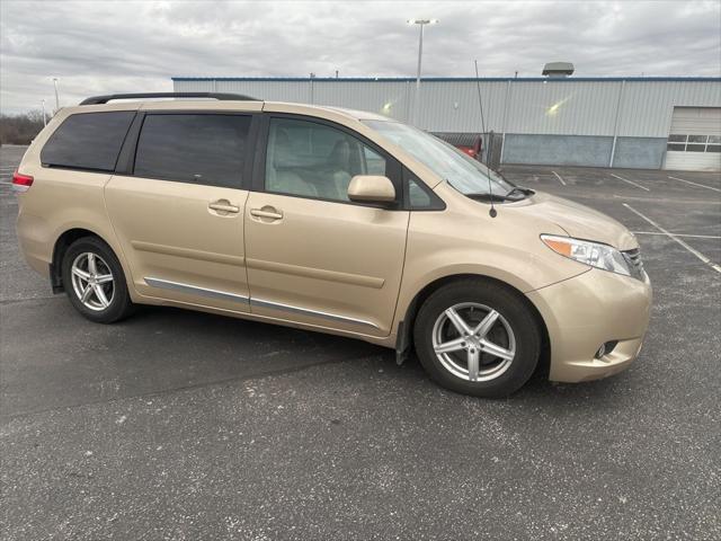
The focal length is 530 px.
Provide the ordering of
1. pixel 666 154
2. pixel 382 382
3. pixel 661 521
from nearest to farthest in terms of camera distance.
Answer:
pixel 661 521 < pixel 382 382 < pixel 666 154

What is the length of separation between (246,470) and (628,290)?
7.43 ft

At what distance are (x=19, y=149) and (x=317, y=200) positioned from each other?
41.9 metres

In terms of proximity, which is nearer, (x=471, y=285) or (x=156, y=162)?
(x=471, y=285)

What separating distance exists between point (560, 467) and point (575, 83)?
34.8 meters

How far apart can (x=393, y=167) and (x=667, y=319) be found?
122 inches

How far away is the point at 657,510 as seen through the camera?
231cm

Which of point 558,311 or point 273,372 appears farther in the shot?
point 273,372

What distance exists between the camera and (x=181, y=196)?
146 inches

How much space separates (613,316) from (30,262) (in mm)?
4490

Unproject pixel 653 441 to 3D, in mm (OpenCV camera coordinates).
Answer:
(1565, 910, 2840)

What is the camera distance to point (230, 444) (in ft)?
9.04

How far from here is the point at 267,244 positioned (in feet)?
11.5

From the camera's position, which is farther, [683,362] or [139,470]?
[683,362]

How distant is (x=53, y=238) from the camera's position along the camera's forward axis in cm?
429

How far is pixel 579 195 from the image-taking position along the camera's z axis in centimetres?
1661

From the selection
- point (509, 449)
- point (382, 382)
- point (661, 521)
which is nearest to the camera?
point (661, 521)

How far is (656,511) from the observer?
2.30 meters

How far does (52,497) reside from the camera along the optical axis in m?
2.34

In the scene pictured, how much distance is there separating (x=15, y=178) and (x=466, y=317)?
3851mm

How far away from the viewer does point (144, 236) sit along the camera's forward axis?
3.91 m

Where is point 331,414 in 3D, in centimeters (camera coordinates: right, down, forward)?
(-17, 83, 306)

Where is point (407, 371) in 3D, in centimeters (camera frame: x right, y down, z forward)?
(32, 68, 361)
